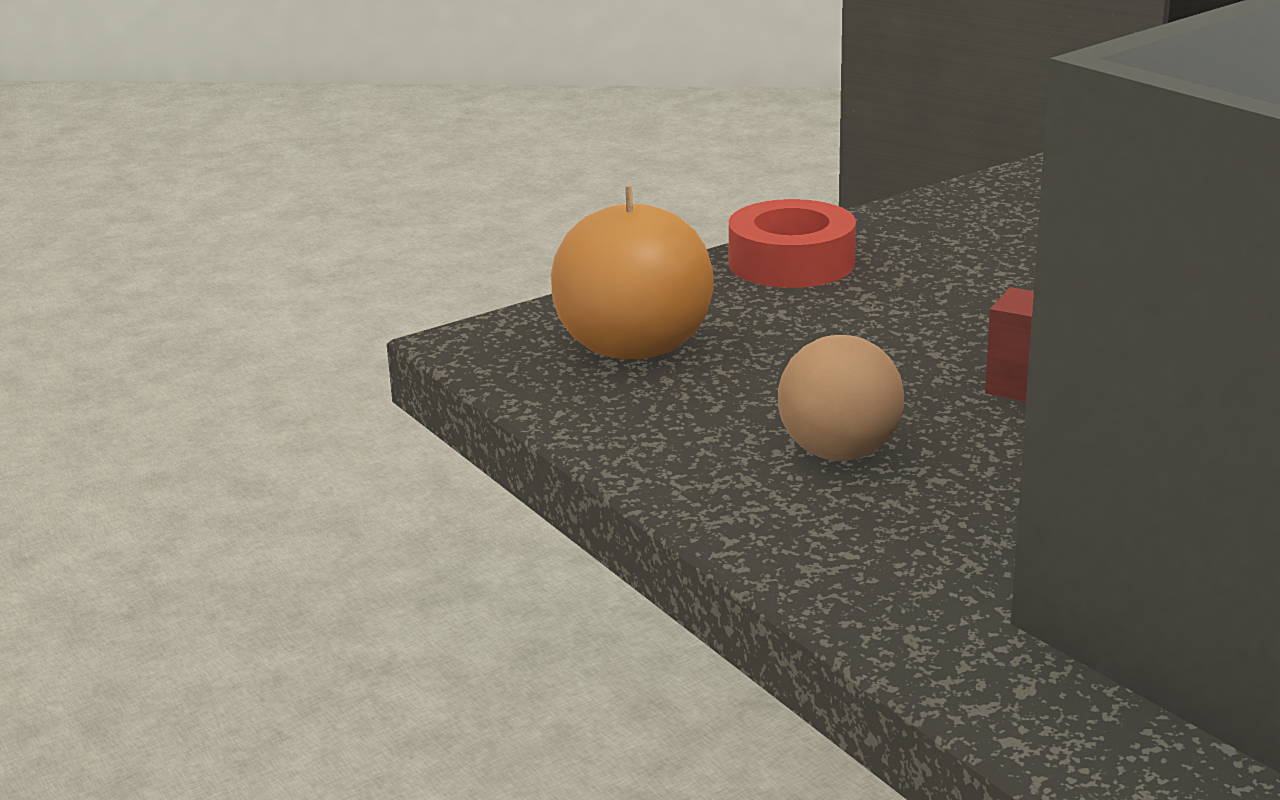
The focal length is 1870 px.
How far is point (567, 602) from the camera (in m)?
2.15
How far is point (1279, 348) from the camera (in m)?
0.44
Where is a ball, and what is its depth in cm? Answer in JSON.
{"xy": [841, 397], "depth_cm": 61.4}
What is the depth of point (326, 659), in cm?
205.7
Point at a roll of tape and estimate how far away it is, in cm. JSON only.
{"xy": [791, 243], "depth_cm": 76.8}
